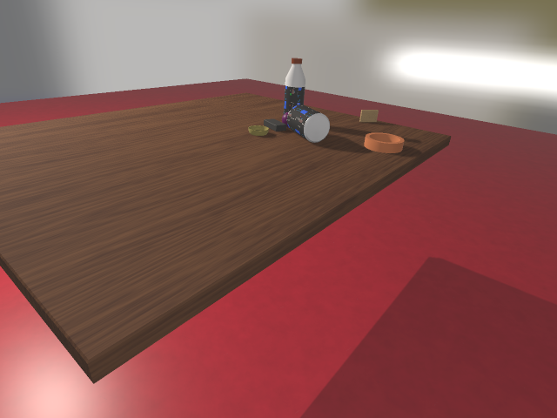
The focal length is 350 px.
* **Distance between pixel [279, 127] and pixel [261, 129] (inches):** 2.0 in
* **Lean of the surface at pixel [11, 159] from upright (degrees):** 90 degrees
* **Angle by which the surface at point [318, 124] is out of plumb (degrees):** 0 degrees
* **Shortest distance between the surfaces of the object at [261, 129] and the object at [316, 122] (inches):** 2.1 in
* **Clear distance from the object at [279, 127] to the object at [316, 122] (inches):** 0.6 in
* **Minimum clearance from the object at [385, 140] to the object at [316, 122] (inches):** 3.6 in
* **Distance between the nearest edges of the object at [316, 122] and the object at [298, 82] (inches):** 2.5 in
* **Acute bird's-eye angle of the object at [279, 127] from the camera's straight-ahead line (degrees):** 32 degrees
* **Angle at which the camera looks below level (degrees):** 28 degrees
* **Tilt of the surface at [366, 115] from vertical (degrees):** 1 degree
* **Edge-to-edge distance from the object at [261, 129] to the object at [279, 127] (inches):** 1.1 in
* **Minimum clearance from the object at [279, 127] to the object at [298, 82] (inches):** 1.4 in
